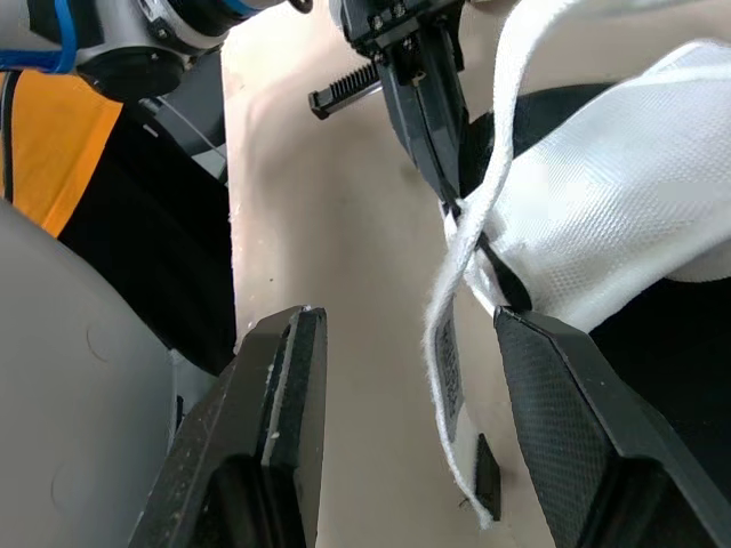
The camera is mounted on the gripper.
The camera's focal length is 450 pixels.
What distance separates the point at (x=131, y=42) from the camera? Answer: Approximately 25.8 centimeters
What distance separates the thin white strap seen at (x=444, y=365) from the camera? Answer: Approximately 10.2 centimeters
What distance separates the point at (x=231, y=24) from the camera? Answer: Approximately 27.3 centimeters
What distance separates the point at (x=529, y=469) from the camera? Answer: Approximately 8.9 centimeters
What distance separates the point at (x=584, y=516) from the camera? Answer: Approximately 6.5 centimeters
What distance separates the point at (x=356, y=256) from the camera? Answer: Approximately 22.6 centimeters
